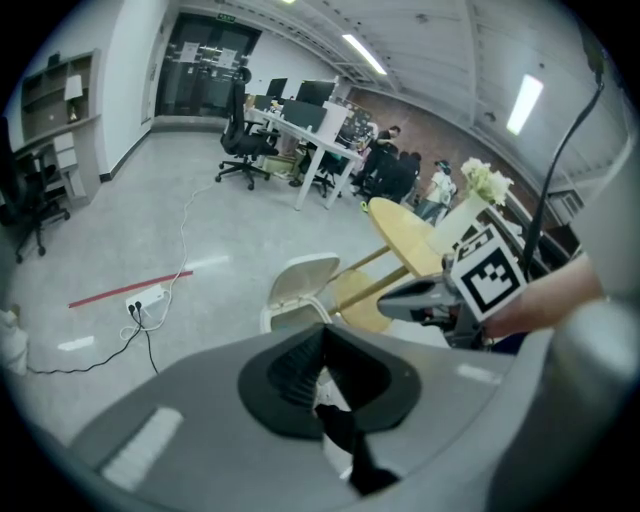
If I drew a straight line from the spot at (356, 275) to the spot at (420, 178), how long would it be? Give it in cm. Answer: 328 centimeters
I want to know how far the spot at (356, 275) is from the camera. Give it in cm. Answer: 87 centimeters
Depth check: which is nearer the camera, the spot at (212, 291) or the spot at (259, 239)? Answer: the spot at (212, 291)
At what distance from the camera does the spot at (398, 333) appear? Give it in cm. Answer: 102 centimeters
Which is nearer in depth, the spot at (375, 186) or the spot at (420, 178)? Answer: the spot at (375, 186)
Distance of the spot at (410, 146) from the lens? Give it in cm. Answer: 275 centimeters
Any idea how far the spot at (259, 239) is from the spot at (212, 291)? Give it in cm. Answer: 51 centimeters
